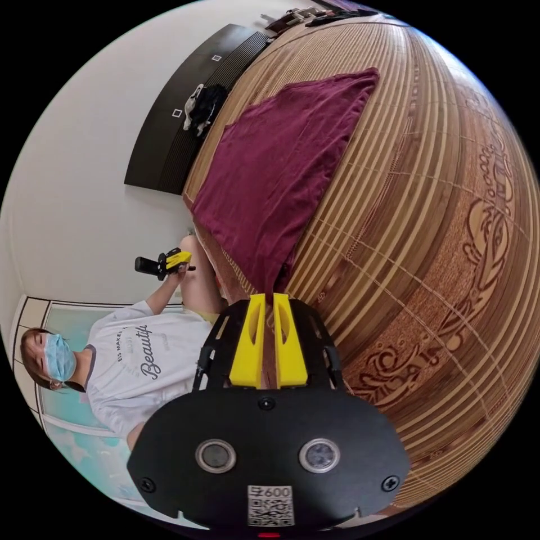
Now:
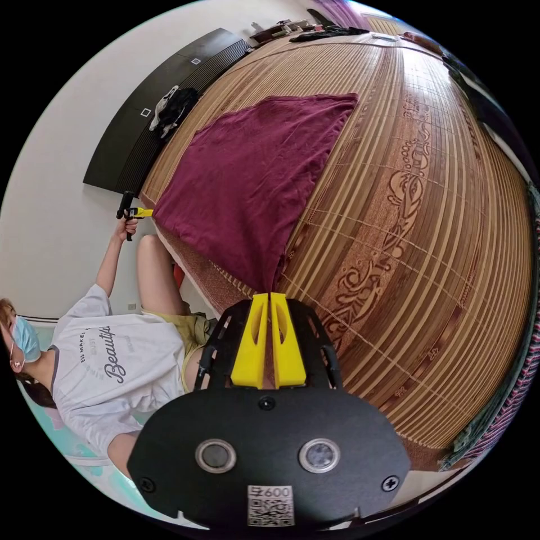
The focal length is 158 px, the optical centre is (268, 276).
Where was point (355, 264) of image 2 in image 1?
[395, 342]
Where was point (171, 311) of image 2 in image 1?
[210, 310]
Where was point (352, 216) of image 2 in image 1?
[407, 266]
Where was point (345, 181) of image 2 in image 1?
[403, 204]
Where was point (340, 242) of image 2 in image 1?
[384, 304]
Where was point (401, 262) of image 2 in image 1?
[453, 359]
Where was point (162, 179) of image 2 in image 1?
[200, 179]
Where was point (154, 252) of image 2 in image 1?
[195, 252]
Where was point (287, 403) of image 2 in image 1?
on the gripper
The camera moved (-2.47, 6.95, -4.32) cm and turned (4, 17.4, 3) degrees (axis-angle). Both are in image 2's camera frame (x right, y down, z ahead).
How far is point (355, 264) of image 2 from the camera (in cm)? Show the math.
Match in image 1: (395, 342)
Lens distortion: too large to triangulate
Depth ≈ 16.1 cm
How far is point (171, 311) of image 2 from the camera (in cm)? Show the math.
Match in image 1: (210, 310)
Lens distortion: too large to triangulate
Depth ≈ 67.8 cm
